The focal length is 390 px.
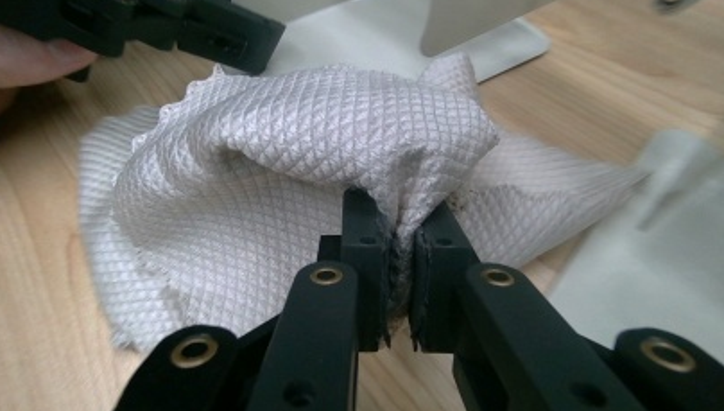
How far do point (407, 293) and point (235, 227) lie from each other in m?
0.048

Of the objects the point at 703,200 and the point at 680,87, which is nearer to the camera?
the point at 703,200

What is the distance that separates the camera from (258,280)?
101 mm

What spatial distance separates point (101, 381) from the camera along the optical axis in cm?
11.3

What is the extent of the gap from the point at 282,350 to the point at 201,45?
134mm

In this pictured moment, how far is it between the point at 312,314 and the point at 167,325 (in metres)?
0.054

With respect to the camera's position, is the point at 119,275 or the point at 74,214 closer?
the point at 119,275

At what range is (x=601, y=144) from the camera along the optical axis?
148 millimetres

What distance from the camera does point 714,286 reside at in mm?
119

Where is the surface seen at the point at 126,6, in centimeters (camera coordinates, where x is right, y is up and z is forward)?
(-7.2, 6.1, 11.7)

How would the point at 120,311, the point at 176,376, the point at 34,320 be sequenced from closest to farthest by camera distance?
the point at 176,376
the point at 120,311
the point at 34,320

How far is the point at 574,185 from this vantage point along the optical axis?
12.2 centimetres

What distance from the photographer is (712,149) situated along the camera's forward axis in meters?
0.143

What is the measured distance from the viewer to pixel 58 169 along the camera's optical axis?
0.155 meters

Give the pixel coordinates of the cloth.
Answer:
[319,140]

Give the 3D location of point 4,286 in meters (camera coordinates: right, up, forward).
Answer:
(-0.121, -0.027, 0.130)

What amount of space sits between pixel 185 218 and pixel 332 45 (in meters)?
0.119

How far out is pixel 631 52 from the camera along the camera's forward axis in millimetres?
174
